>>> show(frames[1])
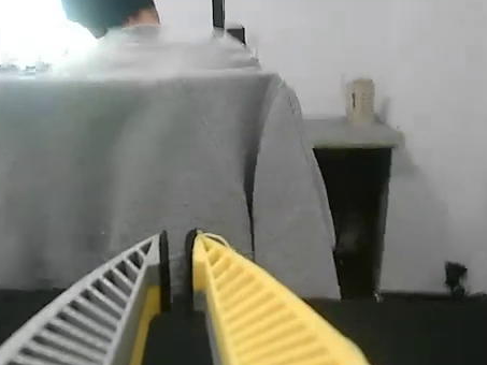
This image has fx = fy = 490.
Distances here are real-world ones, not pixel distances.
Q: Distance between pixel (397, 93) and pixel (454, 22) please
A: around 1.5 feet
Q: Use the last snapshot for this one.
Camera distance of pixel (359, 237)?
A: around 8.3 feet
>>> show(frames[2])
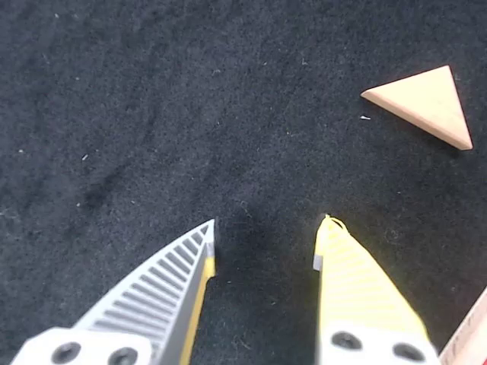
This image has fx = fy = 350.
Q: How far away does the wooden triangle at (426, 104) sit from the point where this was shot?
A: around 0.4 feet
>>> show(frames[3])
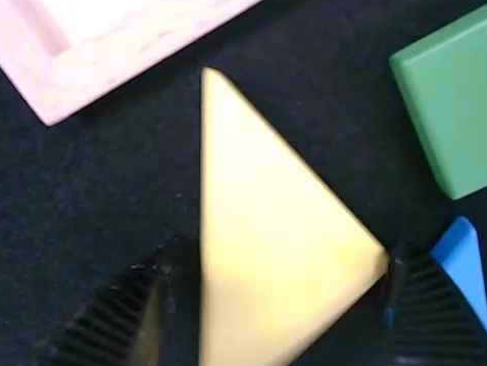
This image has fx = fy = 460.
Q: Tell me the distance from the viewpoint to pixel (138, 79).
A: around 0.3 feet
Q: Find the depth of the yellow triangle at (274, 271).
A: around 0.4 feet
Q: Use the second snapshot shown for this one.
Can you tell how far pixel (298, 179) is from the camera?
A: around 0.5 feet
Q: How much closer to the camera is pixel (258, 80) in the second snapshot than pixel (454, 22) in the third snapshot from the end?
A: 6.2 feet
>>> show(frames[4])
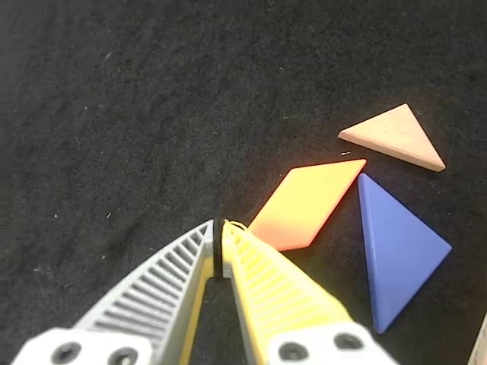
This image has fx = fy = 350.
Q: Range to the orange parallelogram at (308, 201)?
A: around 0.5 feet
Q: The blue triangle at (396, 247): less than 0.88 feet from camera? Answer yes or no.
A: yes
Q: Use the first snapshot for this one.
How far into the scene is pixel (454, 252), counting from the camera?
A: around 7.8 feet
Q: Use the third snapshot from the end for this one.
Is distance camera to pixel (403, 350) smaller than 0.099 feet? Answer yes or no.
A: no
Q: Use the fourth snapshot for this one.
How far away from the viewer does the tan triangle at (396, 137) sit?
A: around 0.5 feet
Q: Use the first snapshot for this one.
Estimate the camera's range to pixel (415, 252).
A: around 8.2 feet
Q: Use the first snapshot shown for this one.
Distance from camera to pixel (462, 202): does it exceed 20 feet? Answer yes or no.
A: no
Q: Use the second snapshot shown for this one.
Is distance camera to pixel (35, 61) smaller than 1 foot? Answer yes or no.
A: yes
